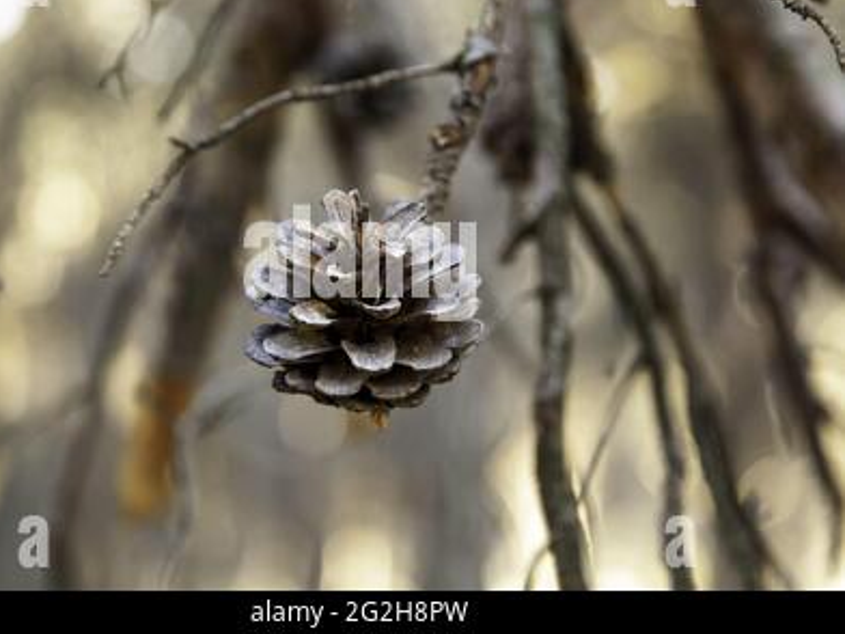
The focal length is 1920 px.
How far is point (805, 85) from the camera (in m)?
0.662
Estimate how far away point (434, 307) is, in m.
0.392
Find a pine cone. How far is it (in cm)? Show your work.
Position in the image: (363, 307)
Edges: (255, 305), (477, 309)
Apparent size = √((477 − 255)² + (309 − 305)²) = 222 px
Physical size ≈ 4.5 cm
Distance = focal length × physical size ÷ apparent size = 1920 × 4.5 ÷ 222 = 38.9 cm
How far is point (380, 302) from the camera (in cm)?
39.1
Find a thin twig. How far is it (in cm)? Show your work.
Position in the image: (701, 412)
Edges: (611, 184), (762, 585)
Apparent size = √((762 − 611)² + (585 − 184)²) = 428 px
Physical size ≈ 11.7 cm
Distance = focal length × physical size ÷ apparent size = 1920 × 11.7 ÷ 428 = 52.5 cm
